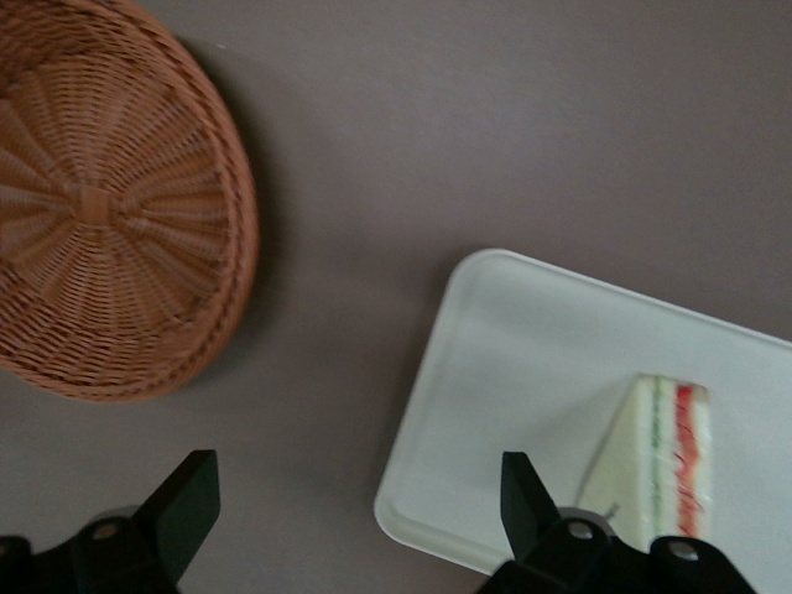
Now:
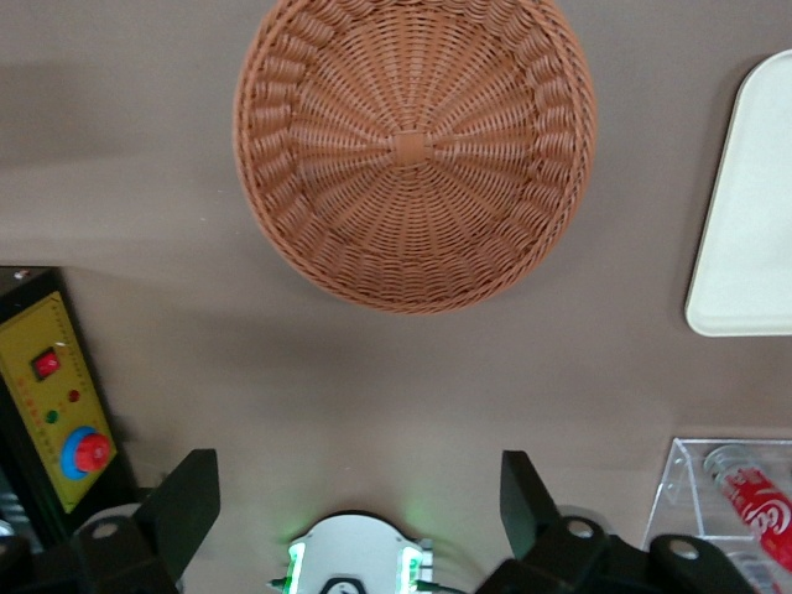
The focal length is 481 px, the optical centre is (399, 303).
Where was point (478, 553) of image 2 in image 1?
out of view
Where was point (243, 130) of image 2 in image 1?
out of view
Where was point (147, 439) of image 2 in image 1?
out of view
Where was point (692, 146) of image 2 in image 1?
[406, 314]
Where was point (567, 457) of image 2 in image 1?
out of view
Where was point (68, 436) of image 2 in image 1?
out of view
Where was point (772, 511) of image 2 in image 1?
out of view
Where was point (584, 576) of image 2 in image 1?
on the gripper
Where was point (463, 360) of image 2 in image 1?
[136, 463]
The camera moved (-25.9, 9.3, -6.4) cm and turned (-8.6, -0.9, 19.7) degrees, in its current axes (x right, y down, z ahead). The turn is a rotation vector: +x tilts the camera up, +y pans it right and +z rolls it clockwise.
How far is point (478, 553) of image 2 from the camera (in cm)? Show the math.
Same point in image 1: out of view, so can't triangulate
Estimated depth: about 68.5 cm
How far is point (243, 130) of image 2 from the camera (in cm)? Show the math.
Same point in image 1: out of view, so can't triangulate
Estimated depth: about 38.8 cm
